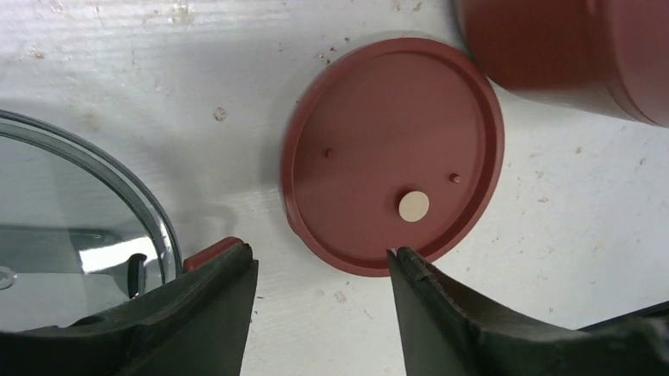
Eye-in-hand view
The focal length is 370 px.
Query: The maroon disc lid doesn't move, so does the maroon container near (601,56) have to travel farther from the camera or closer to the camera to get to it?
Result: farther
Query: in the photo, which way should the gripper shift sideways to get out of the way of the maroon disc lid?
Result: left
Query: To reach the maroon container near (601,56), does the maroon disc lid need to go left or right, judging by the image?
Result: right
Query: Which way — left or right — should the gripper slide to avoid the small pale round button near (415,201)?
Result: left
